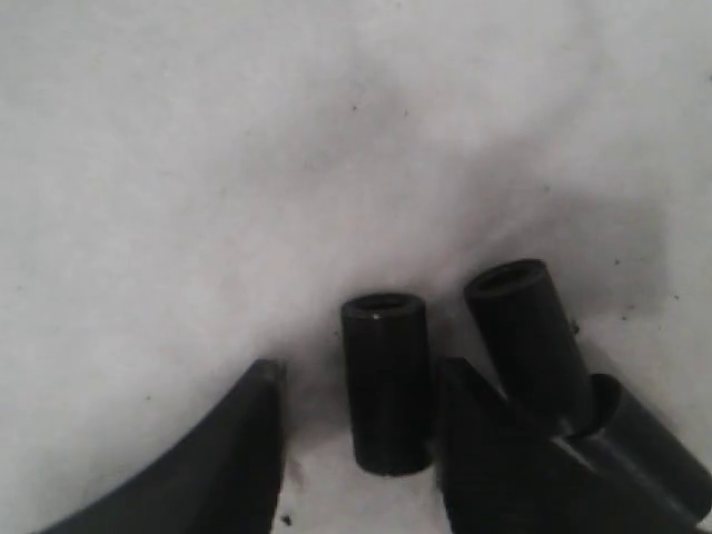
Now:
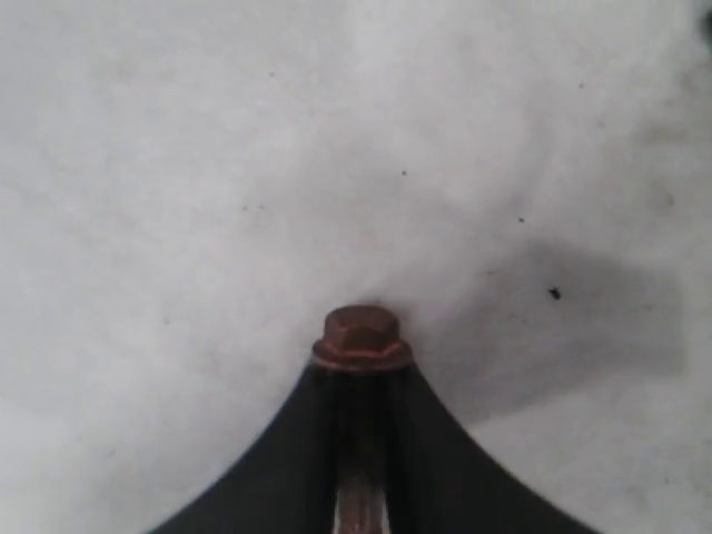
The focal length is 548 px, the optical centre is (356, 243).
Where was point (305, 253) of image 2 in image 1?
[29, 461]
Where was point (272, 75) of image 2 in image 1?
[7, 287]
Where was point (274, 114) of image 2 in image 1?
[6, 325]
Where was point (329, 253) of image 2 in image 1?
[54, 463]
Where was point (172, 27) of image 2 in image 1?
out of view
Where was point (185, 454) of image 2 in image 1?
out of view
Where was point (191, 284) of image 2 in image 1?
out of view
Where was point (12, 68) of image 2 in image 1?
out of view
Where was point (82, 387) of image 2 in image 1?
out of view
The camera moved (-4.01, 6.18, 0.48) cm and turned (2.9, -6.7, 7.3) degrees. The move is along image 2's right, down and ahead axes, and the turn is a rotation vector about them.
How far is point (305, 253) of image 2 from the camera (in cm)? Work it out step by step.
Same point in image 1: (29, 461)
Lens distortion: small
With the camera's turn undone = (29, 461) rotated by (-2.9, 6.7, -7.3) degrees = (134, 515)
Disparity in y = 515 − 253 = 262 px
Pixels from centre = 515 − 243 = 272 px
Depth = (focal length × move down − pixels from centre × move ahead) ÷ disparity = (548 × 6.18 − 272 × 0.48) ÷ 262 = (3386.64 − 130.56) ÷ 262 = 3256.08 ÷ 262 = 12.4 cm
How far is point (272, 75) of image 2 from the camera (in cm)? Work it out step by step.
Same point in image 1: (7, 287)
Lens distortion: small
With the camera's turn undone = (7, 287) rotated by (-2.9, 6.7, -7.3) degrees = (98, 349)
Disparity in y = 349 − 75 = 274 px
Pixels from centre = 349 − 243 = 106 px
Depth = (focal length × move down − pixels from centre × move ahead) ÷ disparity = (548 × 6.18 − 106 × 0.48) ÷ 274 = (3386.64 − 50.88) ÷ 274 = 3335.76 ÷ 274 = 12.2 cm
